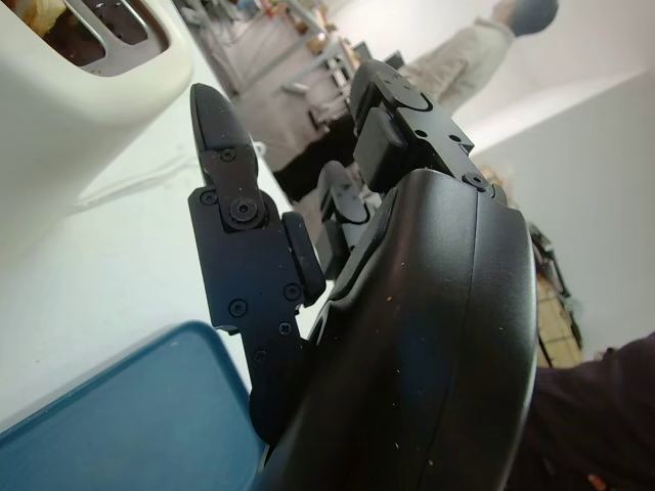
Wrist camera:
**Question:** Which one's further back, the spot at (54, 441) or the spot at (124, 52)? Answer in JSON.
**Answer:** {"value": "spot at (54, 441)"}

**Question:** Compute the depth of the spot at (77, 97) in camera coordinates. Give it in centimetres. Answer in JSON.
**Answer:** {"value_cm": 10.0}

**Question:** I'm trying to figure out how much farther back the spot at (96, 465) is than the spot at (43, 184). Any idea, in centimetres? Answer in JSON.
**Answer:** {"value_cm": 5.9}

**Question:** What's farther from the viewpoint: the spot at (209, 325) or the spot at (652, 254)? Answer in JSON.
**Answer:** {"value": "spot at (652, 254)"}

